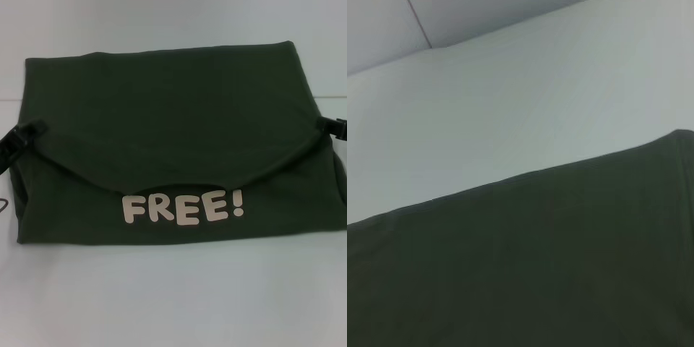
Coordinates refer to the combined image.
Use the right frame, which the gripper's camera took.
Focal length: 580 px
In camera coordinates, the point at (610, 71) has a depth of 60.3 centimeters.
Depth-wise, of the point at (467, 52) and the point at (611, 213), the nearer is the point at (611, 213).
From the viewpoint of this photo, the shirt @ (502, 289) is 37.8 centimeters away.
In the comparison between the point at (370, 114) and the point at (356, 62), the closer to the camera is the point at (370, 114).
The distance between the lens and the point at (553, 28) is 79.7 centimeters.
Along the camera's viewing axis, the point at (388, 123) is 73.8 centimeters out.
